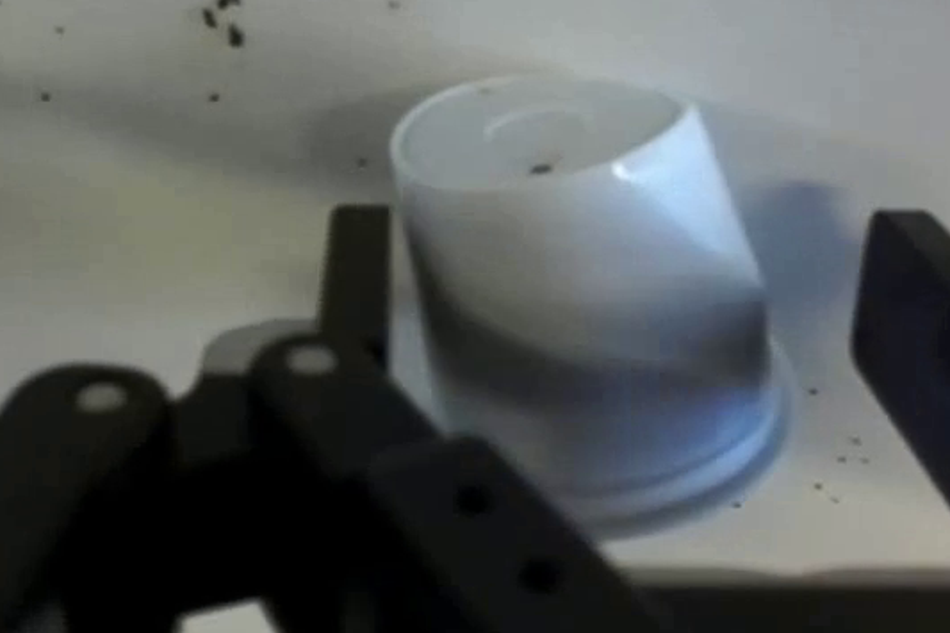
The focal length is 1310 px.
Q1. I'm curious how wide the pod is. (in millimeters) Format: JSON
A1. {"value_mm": 42}

